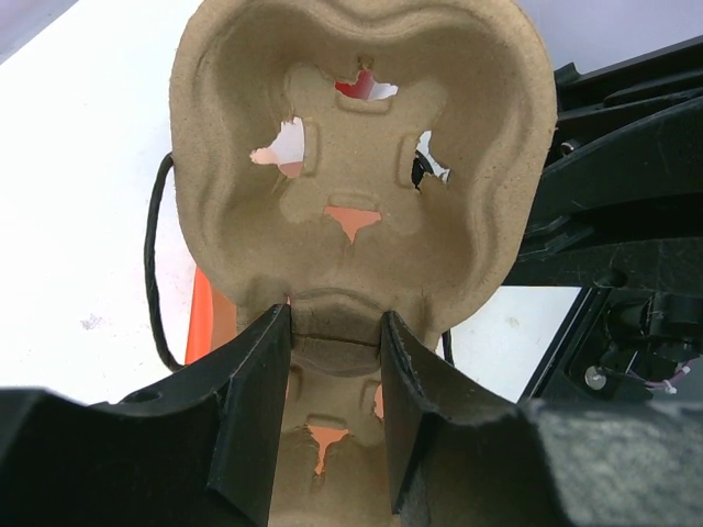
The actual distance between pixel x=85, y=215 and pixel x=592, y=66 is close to 69.2 cm.
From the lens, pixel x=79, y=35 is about 48.7 cm away.
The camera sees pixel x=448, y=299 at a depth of 14.0 cm.
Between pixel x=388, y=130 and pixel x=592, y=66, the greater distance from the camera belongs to pixel x=592, y=66.
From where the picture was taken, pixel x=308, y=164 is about 15.7 cm away.
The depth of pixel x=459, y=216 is 13.9 cm.
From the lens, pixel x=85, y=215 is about 45.7 cm away.
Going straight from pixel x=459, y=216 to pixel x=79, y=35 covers 54.8 cm.
